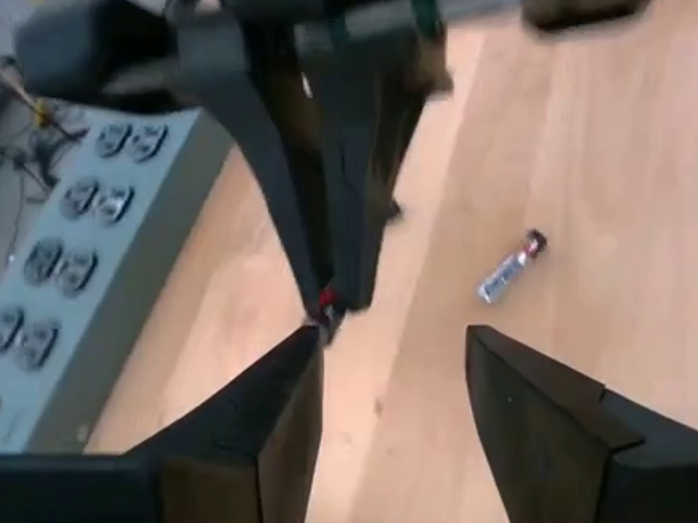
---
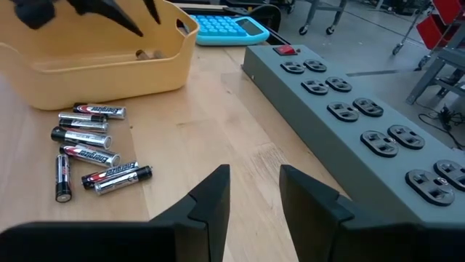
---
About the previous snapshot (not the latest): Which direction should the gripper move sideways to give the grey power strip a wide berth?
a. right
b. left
a
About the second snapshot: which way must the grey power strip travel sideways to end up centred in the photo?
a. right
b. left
b
